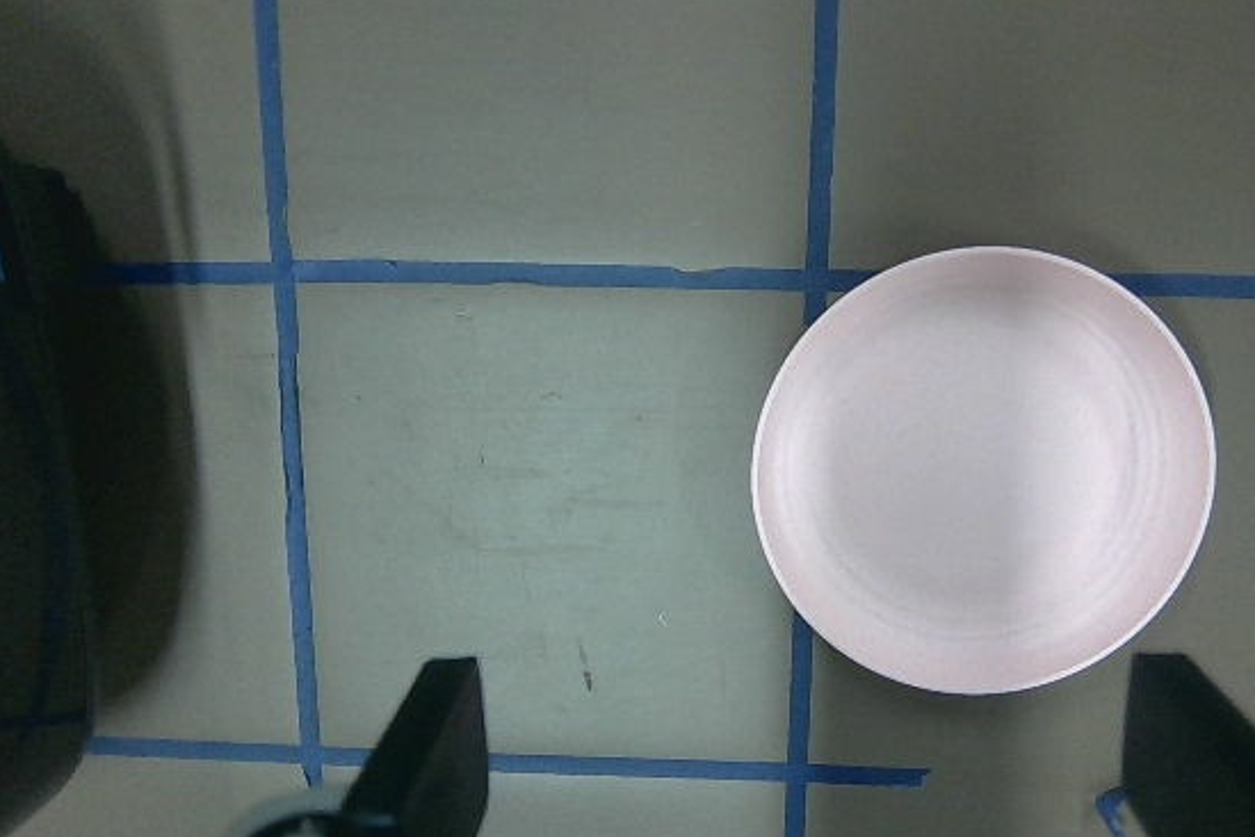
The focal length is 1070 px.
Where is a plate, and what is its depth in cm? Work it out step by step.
Position in the image: (982, 468)
Edges: (751, 470), (1215, 470)
Span in pixels = 1215 - 751 = 464 px
Actual span ≈ 19.9 cm
Depth = focal length * actual span / span in pixels = 1070 * 19.9 / 464 = 45.9 cm
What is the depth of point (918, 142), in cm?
46.1
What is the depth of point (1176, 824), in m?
0.128
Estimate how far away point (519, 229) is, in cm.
47.4
